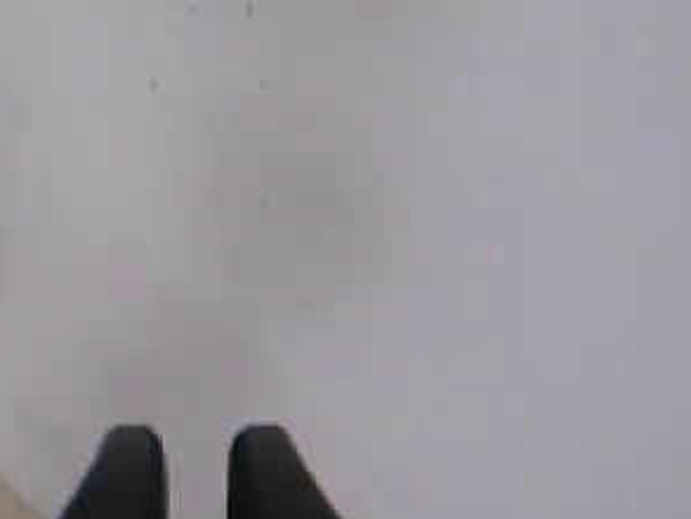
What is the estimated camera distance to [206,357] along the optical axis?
2.085 feet

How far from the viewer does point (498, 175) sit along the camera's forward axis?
545 millimetres

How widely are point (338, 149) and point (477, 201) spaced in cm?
7.4

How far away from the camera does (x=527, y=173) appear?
1.769ft

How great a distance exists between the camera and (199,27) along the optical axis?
59.4cm

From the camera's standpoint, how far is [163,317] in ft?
2.105

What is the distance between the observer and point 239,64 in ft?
1.933

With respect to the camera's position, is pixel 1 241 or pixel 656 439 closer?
pixel 656 439

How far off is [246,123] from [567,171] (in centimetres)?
16.4

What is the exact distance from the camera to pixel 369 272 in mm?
583

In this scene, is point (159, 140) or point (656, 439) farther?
point (159, 140)

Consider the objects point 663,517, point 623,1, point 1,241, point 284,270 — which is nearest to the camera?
point 623,1

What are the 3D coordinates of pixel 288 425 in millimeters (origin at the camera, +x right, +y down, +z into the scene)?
(-30, 88, 623)

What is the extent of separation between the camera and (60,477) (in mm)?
702

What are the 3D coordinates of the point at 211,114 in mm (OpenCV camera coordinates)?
(-70, -76, 602)

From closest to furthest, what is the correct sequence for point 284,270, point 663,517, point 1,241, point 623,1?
point 623,1 < point 663,517 < point 284,270 < point 1,241

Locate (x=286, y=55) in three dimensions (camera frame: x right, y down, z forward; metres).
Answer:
(-0.029, -0.102, 0.577)

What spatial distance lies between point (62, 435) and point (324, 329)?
0.197 meters

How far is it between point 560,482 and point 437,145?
168 millimetres

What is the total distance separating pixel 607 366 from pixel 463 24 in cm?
16.8

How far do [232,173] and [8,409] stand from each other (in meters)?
0.228

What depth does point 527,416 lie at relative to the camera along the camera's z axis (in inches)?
22.25
